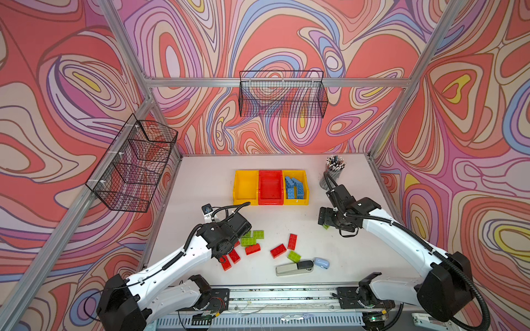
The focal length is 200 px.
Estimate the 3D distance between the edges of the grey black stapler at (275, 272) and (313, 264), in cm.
15.3
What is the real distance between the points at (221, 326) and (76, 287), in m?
0.46
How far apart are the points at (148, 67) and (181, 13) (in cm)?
27.2
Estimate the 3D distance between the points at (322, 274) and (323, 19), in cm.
100.7
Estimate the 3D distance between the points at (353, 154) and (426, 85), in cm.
50.5
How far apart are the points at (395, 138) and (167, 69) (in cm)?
117.0
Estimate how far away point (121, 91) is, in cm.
79.4
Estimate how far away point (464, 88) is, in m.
0.70
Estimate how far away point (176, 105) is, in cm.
103.2
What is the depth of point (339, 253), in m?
0.87
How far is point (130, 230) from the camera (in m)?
0.84
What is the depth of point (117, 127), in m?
0.76
